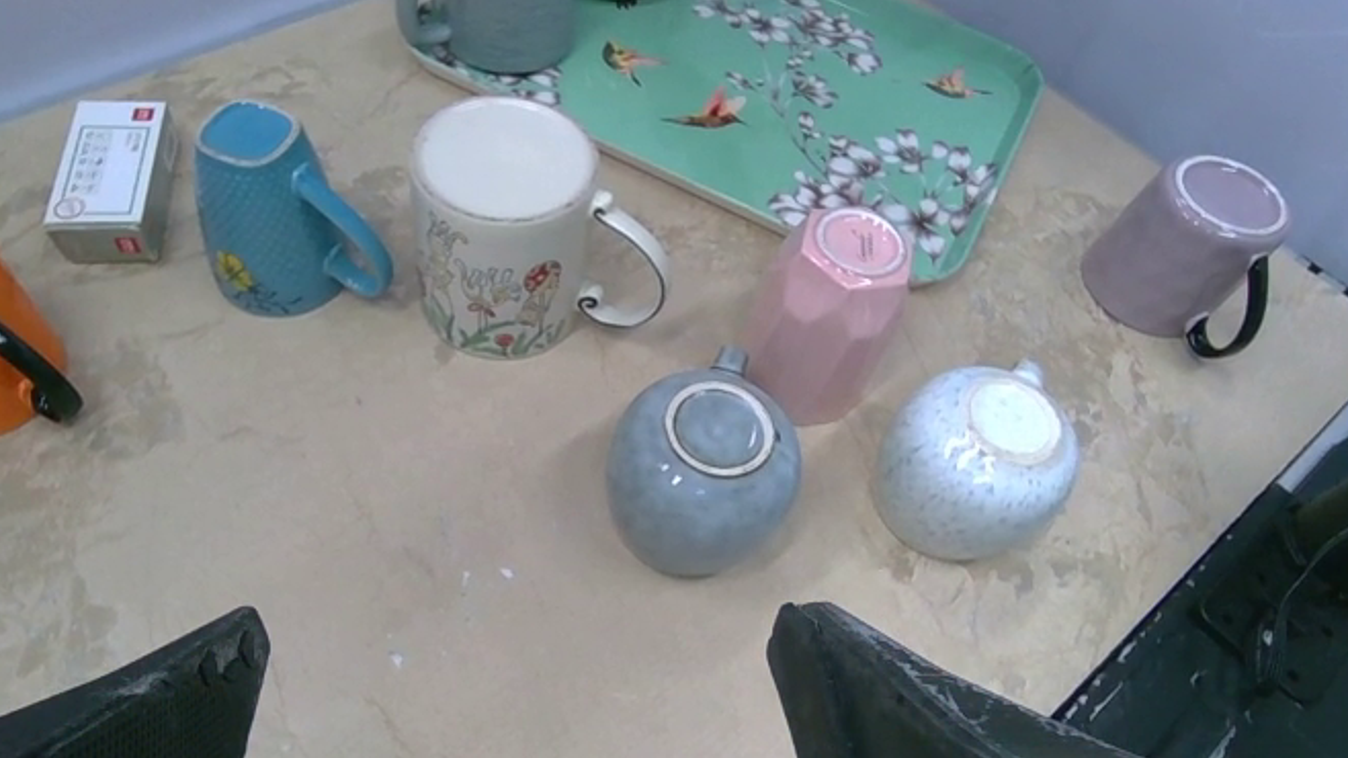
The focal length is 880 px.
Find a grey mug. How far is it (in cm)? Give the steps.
Location: (502, 17)
Endpoints: (400, 25), (574, 25)
Size in pixels = 574 - 400 = 174 px
True size ≈ 12.7 cm
Distance = focal length * true size / size in pixels = 880 * 12.7 / 174 = 64.2 cm
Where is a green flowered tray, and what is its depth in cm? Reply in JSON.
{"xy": [785, 89], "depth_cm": 68.2}
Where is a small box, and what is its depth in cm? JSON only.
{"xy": [103, 222], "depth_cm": 50.8}
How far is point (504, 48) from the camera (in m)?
0.637
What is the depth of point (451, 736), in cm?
41.7
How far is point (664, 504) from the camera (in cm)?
41.0
